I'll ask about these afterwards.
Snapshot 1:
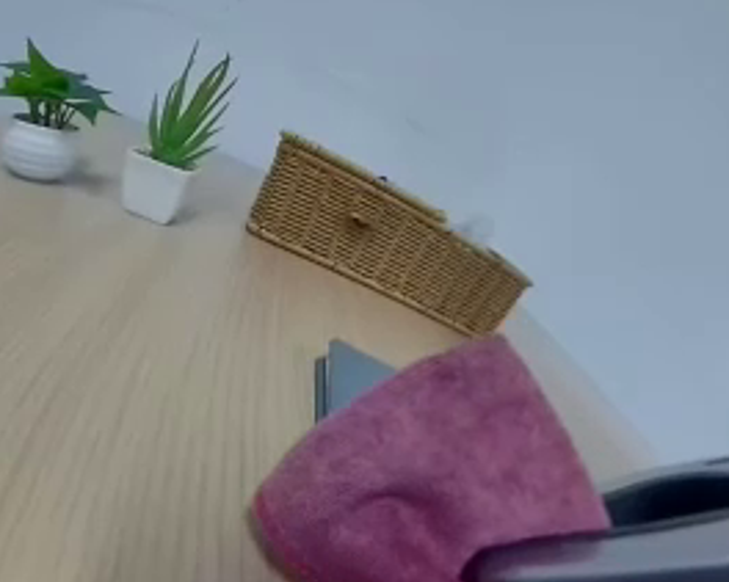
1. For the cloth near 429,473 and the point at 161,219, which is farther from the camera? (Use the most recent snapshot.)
the point at 161,219
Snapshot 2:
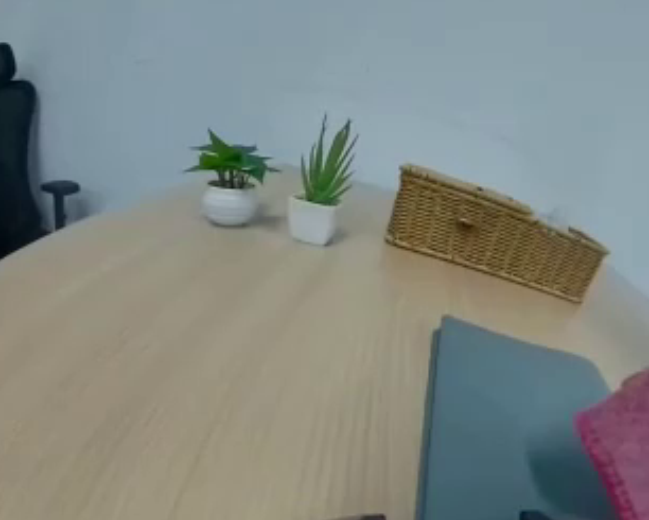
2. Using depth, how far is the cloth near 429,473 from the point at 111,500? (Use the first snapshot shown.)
approximately 3.8 inches
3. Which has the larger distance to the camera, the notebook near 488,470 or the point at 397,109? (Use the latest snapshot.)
the point at 397,109
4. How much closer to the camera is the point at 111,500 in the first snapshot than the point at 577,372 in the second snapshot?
3.3 inches
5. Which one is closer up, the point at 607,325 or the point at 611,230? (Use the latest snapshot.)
the point at 607,325
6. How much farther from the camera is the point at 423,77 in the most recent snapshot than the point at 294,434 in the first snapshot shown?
25.8 inches
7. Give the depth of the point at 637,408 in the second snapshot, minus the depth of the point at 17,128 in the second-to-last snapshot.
-7.6 inches
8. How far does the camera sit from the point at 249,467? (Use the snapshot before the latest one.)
approximately 5.7 inches
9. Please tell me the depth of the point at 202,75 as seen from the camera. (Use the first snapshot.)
approximately 32.4 inches
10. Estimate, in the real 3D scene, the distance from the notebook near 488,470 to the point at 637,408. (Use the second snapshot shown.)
approximately 3.0 inches
